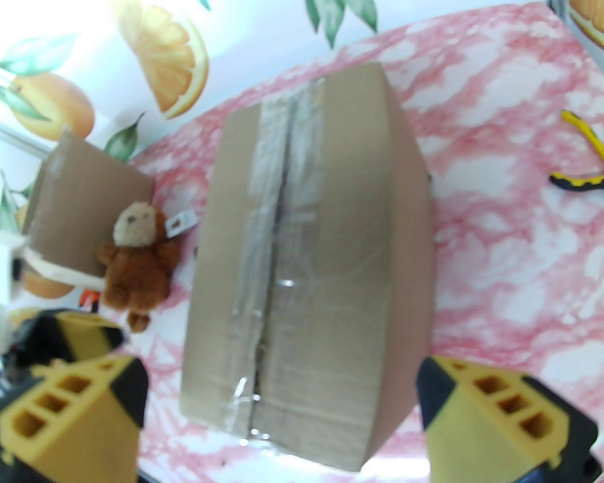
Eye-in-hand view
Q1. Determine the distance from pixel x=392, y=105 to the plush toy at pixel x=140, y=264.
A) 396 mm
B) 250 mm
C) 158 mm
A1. A)

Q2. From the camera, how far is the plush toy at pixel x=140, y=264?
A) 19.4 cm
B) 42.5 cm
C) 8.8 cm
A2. B)

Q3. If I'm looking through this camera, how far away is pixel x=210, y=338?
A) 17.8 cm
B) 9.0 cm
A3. A)

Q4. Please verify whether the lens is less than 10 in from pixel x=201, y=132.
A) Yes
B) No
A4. B)

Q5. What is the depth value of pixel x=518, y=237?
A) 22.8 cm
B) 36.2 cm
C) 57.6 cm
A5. A)

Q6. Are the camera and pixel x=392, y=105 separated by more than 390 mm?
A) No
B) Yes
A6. A)

